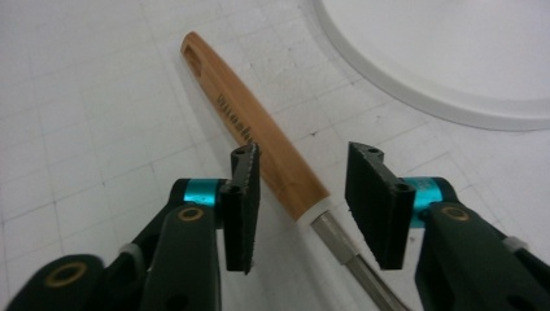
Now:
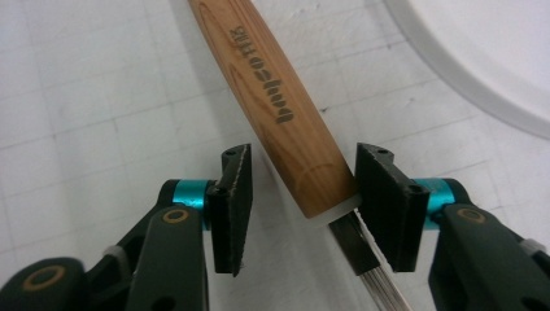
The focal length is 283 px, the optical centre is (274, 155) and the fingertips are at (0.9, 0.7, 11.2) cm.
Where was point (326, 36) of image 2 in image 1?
[305, 83]
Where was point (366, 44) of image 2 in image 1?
[335, 84]
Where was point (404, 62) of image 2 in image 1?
[365, 92]
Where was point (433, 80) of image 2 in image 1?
[391, 101]
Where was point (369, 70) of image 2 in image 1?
[341, 101]
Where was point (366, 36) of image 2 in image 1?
[334, 79]
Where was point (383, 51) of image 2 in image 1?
[348, 87]
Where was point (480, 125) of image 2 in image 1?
[435, 127]
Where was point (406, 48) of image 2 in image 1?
[365, 83]
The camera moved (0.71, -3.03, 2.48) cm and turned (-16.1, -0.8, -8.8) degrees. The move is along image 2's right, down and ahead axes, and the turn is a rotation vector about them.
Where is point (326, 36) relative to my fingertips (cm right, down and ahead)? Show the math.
Same point in image 1: (305, 83)
Lens distortion: small
With the camera's turn undone = (305, 83) rotated by (16.1, 0.8, 8.8) degrees = (332, -4)
Parallax in y = -4 - 36 = -40 px
Pixels from centre = -4 - 155 = -159 px
Depth = (focal length * move down - pixels from centre * move ahead) / parallax = (283 * (-3.03) - (-159) * 2.48) / (-40) = (-857.49 - (-394.32)) / (-40) = -463.17 / (-40) = 11.6 cm
Right of the camera = (x - centre x) * depth / focal length = (326 - 274) * 11.6 / 283 = 2.1 cm
Down from the camera = (y - centre y) * depth / focal length = (36 - 155) * 11.6 / 283 = -4.9 cm
Offset = (right, down, depth) - fingertips = (2.1, -4.9, 11.6) - (0.9, 0.7, 11.2) = (1.2, -5.6, 0.4) cm
Between the fingers? no
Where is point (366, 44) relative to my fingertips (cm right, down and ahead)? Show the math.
Same point in image 1: (335, 84)
Lens distortion: small
With the camera's turn undone = (335, 84) rotated by (16.1, 0.8, 8.8) degrees = (364, 3)
Parallax in y = 3 - 44 = -41 px
Pixels from centre = 3 - 155 = -152 px
Depth = (focal length * move down - pixels from centre * move ahead) / parallax = (283 * (-3.03) - (-152) * 2.48) / (-41) = (-857.49 - (-376.96)) / (-41) = -480.53 / (-41) = 11.7 cm
Right of the camera = (x - centre x) * depth / focal length = (366 - 274) * 11.7 / 283 = 3.8 cm
Down from the camera = (y - centre y) * depth / focal length = (44 - 155) * 11.7 / 283 = -4.6 cm
Offset = (right, down, depth) - fingertips = (3.8, -4.6, 11.7) - (0.9, 0.7, 11.2) = (2.9, -5.3, 0.5) cm
Between the fingers? no
